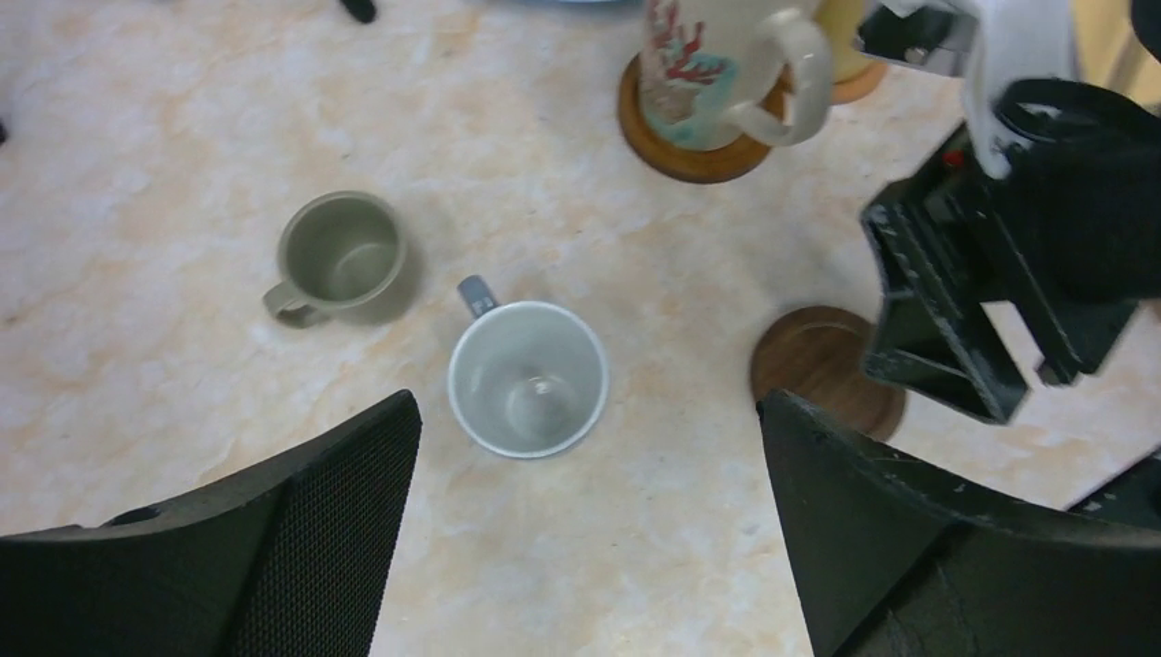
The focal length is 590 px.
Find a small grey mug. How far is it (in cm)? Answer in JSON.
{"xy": [340, 245], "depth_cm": 34.0}
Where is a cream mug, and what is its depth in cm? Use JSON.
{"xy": [719, 48], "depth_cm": 27.8}
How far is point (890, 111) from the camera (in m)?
0.395
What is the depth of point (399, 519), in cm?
13.3
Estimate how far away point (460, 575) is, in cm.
31.1
